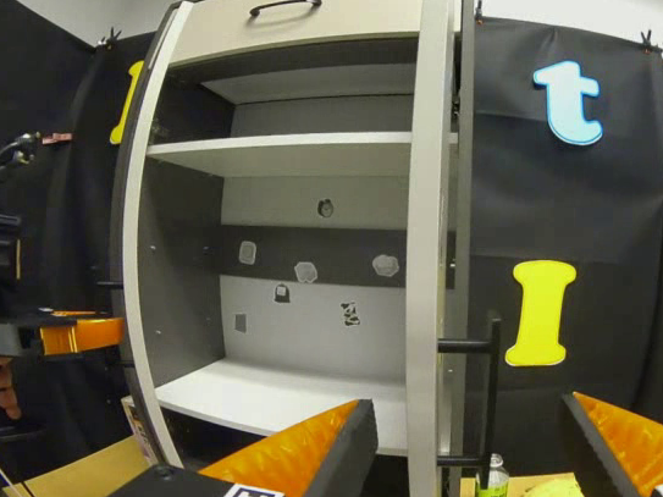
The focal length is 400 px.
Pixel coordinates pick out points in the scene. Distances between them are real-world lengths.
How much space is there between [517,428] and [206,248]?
87.2cm

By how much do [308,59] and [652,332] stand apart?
1039 mm

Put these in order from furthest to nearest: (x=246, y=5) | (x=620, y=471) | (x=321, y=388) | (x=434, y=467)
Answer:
(x=321, y=388), (x=246, y=5), (x=434, y=467), (x=620, y=471)

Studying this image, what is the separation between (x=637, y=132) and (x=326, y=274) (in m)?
0.860

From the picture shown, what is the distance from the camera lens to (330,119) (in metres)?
0.725

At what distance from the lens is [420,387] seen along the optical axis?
0.181 m

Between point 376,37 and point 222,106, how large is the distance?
40.6 cm

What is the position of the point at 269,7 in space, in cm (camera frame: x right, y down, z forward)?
(-12.3, -38.2, 47.0)

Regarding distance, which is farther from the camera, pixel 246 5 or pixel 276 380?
pixel 276 380

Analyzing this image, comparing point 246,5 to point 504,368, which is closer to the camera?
point 246,5

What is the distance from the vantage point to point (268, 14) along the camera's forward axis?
47.0cm

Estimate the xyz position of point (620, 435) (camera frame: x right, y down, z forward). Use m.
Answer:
(0.083, 0.070, 0.084)

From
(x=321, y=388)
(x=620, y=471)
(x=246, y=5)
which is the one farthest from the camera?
(x=321, y=388)

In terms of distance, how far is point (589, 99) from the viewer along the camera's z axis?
76.3 centimetres

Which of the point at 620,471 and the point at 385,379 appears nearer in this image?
the point at 620,471

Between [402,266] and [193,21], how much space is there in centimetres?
60.7

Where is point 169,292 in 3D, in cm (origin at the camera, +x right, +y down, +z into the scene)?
(-29.1, 8.7, 64.7)

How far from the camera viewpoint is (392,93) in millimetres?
664

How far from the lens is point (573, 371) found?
78.9 centimetres

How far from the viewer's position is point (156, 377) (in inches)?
23.67

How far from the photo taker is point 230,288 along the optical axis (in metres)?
0.810

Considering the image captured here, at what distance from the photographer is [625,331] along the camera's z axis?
74.9 cm

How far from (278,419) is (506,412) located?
2.012 ft
